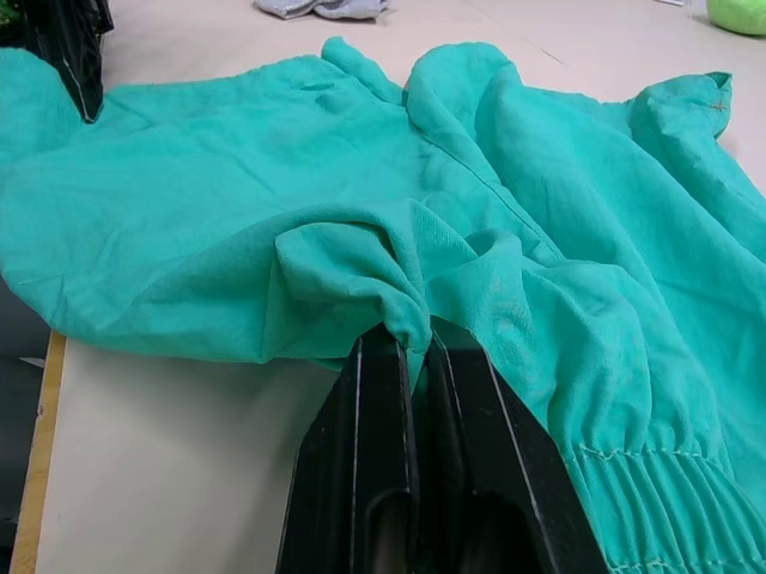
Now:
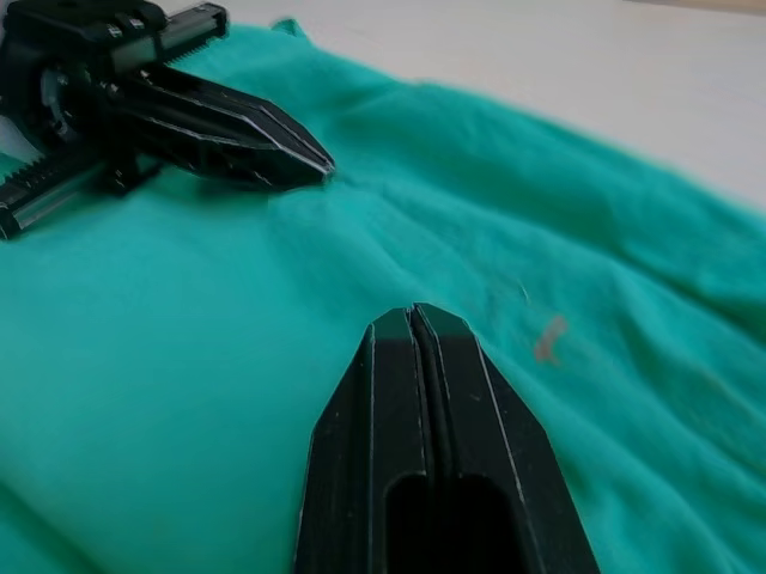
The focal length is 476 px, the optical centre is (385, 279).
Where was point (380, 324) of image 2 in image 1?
on the gripper
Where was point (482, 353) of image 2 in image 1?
on the gripper
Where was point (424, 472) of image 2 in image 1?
on the gripper
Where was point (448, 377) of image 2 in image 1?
on the gripper
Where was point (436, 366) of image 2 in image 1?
on the gripper
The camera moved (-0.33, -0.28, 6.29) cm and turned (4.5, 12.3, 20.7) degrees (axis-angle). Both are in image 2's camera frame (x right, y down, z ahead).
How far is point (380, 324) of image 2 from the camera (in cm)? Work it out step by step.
Same point in image 1: it moves with the camera, so can't triangulate
Estimated depth ≈ 8.4 cm
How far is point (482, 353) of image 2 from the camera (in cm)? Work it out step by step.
Same point in image 1: it moves with the camera, so can't triangulate
Estimated depth ≈ 7.6 cm
